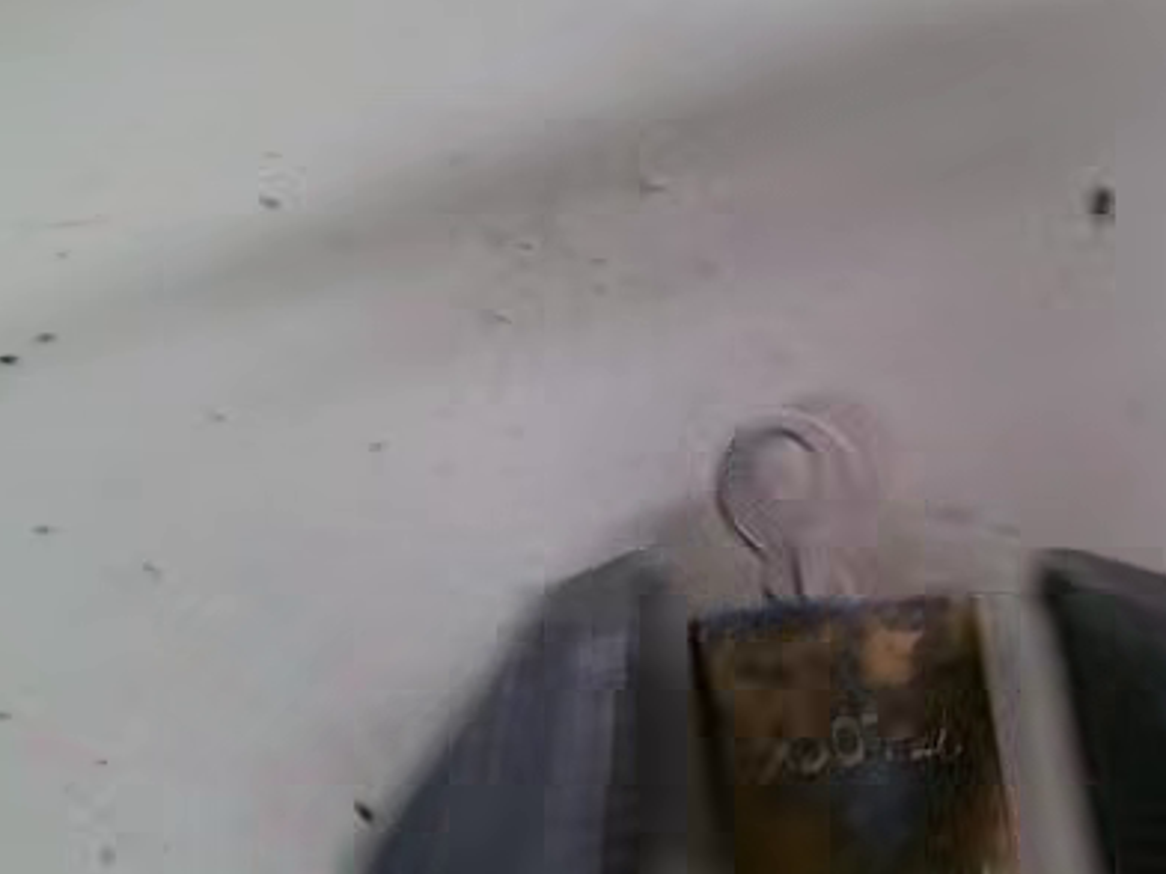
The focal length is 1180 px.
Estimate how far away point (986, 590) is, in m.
0.108
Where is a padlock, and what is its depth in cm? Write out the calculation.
Pixel: (843, 703)
Opposite edges: (716, 785), (995, 739)
Span in pixels = sqrt((995 - 716)^2 + (785 - 739)^2) = 283 px
Actual span: about 2.4 cm
Depth = focal length * actual span / span in pixels = 1180 * 2.4 / 283 = 10.0 cm
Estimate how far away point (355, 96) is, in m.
0.119
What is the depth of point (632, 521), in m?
0.108
